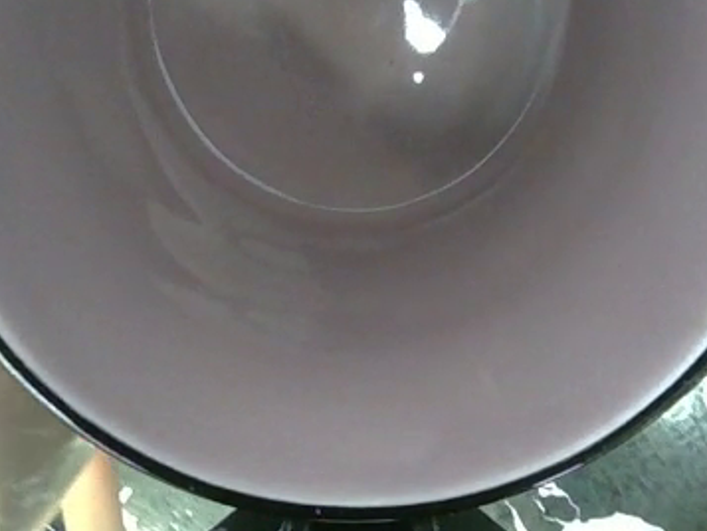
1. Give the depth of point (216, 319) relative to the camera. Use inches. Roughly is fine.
Measured from the camera, point (216, 319) is 4 in away.
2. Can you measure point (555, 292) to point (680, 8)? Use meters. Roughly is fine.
The 3D distance between point (555, 292) and point (680, 8) comes to 0.04 m.
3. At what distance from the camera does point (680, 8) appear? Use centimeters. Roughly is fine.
Relative to the camera, point (680, 8) sits at a depth of 10 cm.
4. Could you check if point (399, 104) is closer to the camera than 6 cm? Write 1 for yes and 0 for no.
0
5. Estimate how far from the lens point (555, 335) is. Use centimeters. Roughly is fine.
Point (555, 335) has a depth from the camera of 10 cm.
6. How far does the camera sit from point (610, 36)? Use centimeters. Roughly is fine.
Point (610, 36) appears at a camera distance of 11 cm.
